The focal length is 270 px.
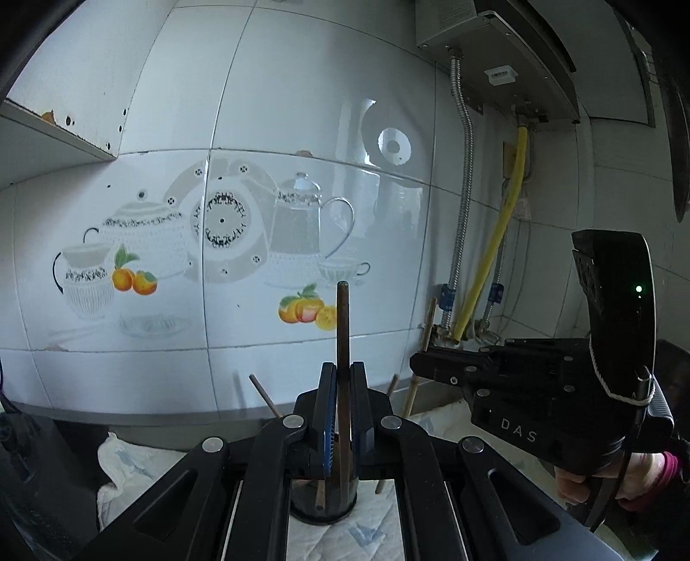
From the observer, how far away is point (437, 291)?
471 millimetres

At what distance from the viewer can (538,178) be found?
0.471m

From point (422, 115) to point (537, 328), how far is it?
53.2 centimetres

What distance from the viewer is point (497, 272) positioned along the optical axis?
0.483 m

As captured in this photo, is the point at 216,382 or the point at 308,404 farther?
the point at 216,382

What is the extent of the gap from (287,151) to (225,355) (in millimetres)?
279

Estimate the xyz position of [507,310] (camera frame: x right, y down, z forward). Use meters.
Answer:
(0.423, 0.027, 0.600)

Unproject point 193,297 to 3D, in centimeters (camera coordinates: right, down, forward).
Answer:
(-18.7, -0.3, 29.1)

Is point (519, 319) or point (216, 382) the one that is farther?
point (519, 319)

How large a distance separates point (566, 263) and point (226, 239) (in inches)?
25.89

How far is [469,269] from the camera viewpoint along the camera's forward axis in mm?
498

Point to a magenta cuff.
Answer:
[667,468]

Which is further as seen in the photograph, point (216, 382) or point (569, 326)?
point (569, 326)

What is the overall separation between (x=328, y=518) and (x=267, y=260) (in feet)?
1.221

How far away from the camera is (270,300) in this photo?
13.37 inches

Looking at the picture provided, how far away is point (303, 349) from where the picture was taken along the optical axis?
15.11 inches

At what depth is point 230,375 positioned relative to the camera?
13.49 inches

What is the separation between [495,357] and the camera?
0.158 metres
